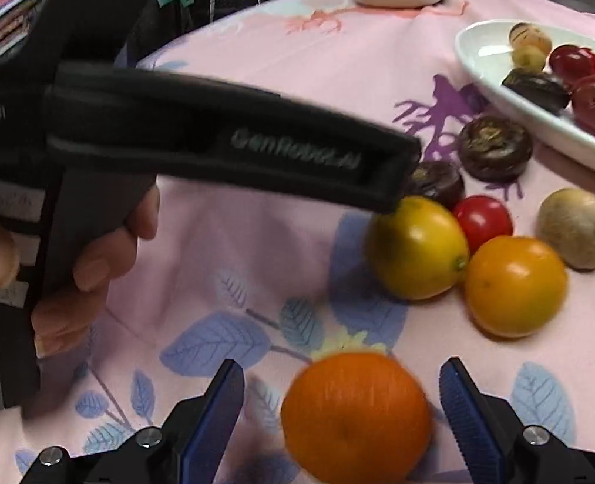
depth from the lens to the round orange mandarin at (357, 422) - 91 mm
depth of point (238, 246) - 178 mm
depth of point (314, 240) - 173 mm
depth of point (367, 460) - 88 mm
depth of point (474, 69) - 189 mm
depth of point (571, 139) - 142 mm
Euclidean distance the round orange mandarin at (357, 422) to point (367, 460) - 12 mm
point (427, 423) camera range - 96 mm
